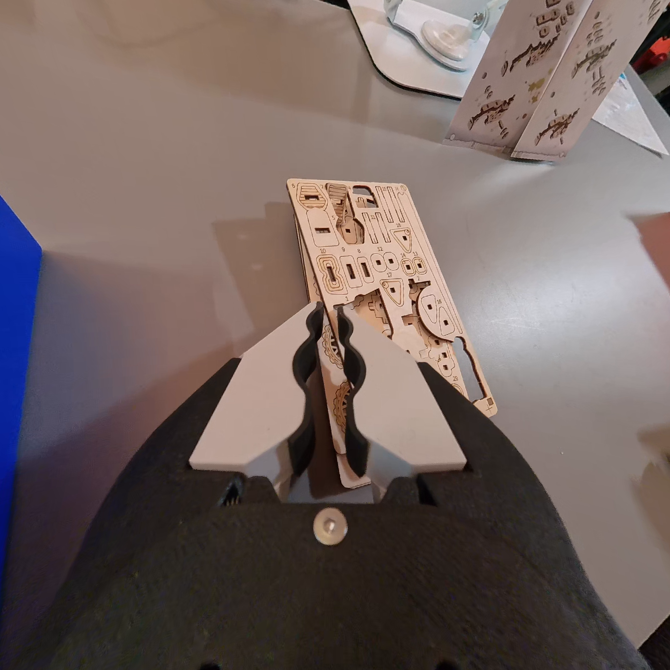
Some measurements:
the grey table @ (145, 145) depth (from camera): 173 millimetres
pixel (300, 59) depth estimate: 250 millimetres
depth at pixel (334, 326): 148 millimetres
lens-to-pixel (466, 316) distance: 211 millimetres
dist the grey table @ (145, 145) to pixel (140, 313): 113 millimetres
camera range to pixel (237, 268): 166 millimetres
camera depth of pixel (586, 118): 303 millimetres
